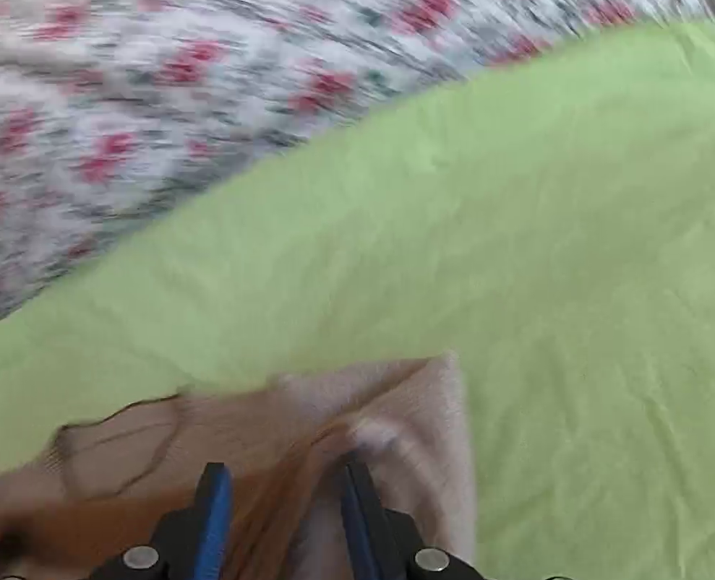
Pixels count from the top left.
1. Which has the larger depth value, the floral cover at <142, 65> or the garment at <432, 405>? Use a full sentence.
Of the floral cover at <142, 65> and the garment at <432, 405>, the more remote from the camera is the floral cover.
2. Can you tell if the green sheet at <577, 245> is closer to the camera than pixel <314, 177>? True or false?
true
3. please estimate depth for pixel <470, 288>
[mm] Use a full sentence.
Pixel <470, 288> is at a depth of 245 millimeters.
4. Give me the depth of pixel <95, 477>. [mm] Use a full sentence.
From where the picture was taken, pixel <95, 477> is about 254 millimeters away.
